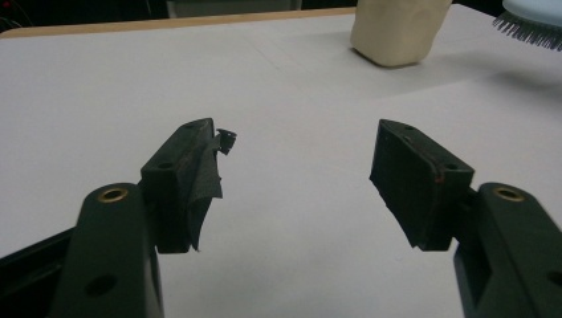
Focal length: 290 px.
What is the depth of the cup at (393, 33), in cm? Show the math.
True size ≈ 9.7 cm
Endpoints: (351, 33), (436, 33)
Apparent size = 436 − 351 = 85 px
Depth = focal length × true size / apparent size = 290 × 9.7 / 85 = 33.1 cm
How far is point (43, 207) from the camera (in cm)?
16.2
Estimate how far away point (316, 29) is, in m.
0.432
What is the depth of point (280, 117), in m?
0.252
